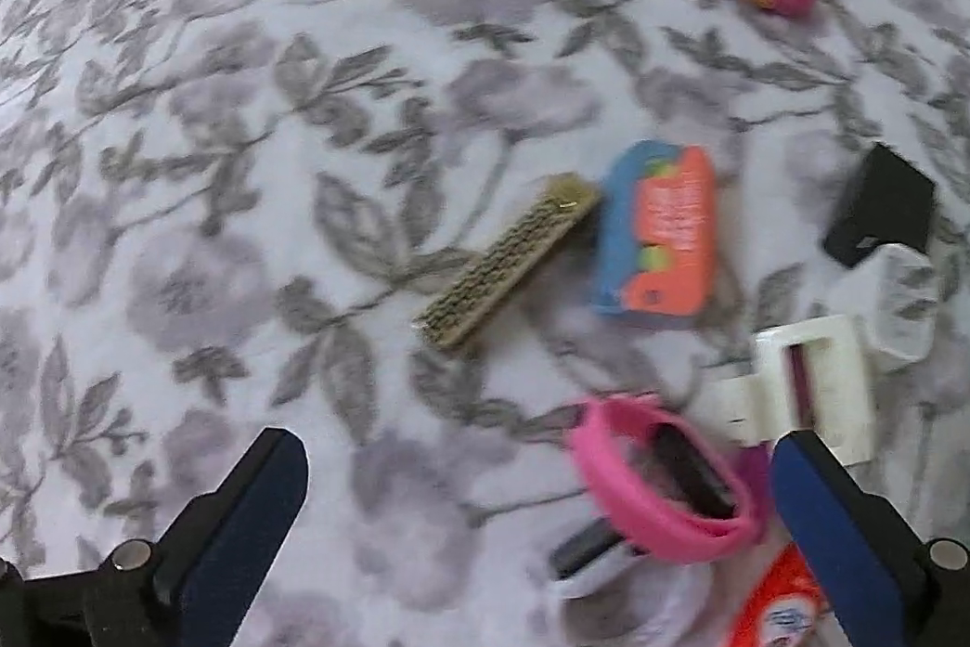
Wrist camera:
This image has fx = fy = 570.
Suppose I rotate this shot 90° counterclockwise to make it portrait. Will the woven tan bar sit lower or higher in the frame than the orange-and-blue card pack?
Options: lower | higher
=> lower
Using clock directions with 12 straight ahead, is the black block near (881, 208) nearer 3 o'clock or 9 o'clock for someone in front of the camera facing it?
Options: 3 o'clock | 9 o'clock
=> 9 o'clock
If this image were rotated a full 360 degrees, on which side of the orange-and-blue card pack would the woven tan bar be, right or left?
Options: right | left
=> left
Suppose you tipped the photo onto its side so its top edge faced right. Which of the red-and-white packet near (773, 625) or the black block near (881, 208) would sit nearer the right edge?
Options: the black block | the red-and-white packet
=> the black block
